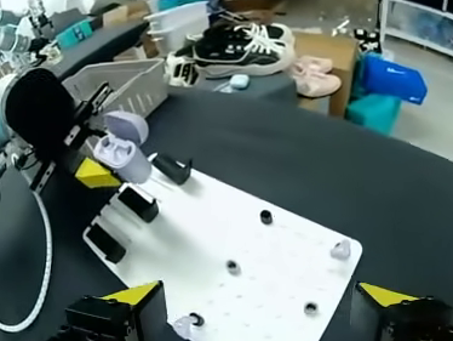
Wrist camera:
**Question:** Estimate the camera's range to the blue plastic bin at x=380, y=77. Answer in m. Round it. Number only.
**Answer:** 1.04

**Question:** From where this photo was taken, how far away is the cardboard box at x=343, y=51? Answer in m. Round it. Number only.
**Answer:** 0.99

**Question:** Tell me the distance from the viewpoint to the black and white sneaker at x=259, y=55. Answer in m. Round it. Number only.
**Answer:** 0.65

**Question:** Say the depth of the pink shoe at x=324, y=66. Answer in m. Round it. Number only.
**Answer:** 0.85

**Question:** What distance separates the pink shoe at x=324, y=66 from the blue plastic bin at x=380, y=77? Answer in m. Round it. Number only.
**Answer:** 0.40

